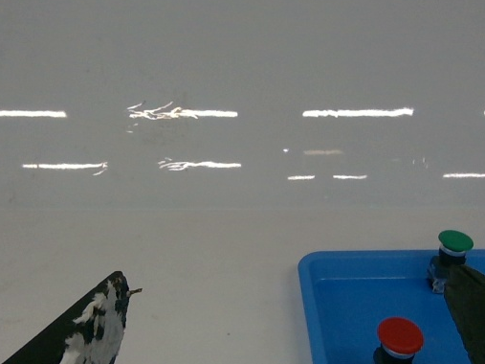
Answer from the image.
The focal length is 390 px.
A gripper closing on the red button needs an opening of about 4 centimetres.
